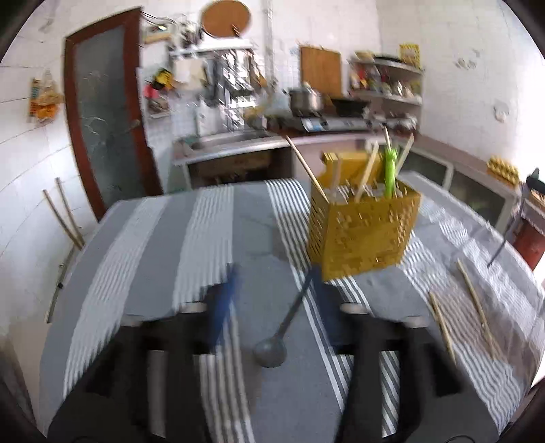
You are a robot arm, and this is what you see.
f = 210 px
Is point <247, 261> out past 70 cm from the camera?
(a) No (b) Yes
(a) No

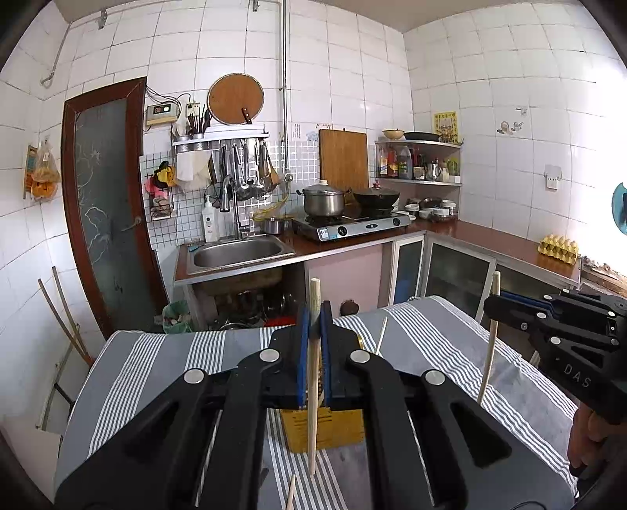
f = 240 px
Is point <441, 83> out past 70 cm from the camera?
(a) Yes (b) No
(a) Yes

